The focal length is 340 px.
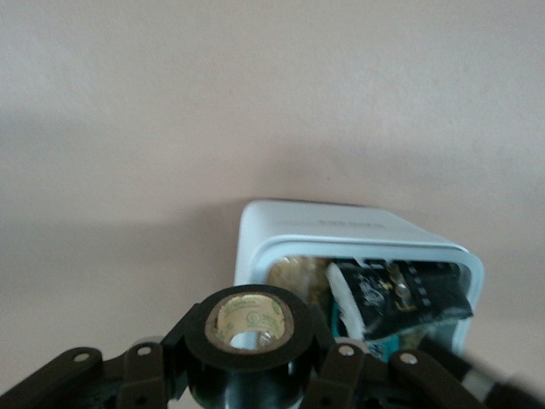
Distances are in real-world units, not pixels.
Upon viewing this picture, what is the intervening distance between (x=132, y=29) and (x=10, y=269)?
21.6cm

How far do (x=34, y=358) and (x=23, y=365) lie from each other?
0.011m

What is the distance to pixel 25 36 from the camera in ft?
0.787

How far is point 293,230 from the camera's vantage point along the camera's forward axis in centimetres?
19.5

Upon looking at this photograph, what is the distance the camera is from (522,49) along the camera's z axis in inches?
11.97

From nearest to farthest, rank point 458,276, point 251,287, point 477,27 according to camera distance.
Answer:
point 251,287 → point 458,276 → point 477,27

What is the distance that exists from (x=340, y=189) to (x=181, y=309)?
0.184 meters

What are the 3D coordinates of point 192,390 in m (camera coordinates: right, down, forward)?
(-0.028, 0.065, 0.117)

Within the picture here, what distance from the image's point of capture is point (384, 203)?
0.319m

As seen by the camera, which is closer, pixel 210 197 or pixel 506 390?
pixel 506 390

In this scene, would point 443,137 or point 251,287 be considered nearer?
point 251,287

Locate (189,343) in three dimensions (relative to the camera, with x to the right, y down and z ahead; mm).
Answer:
(-28, 47, 114)

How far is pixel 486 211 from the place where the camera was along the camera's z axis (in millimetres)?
340

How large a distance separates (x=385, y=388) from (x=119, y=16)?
28.1 centimetres

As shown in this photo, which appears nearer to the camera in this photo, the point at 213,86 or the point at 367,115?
the point at 213,86

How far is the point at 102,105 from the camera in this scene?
25.9cm

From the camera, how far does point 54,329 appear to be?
29.7 cm

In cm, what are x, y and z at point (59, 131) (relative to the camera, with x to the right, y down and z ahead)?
(-16.3, -5.6, 25.9)

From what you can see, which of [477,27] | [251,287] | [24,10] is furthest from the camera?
[477,27]

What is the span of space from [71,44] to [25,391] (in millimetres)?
239

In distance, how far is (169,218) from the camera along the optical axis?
29.0 cm

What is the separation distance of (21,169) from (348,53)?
0.275 m

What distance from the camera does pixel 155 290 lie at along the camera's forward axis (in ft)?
0.997
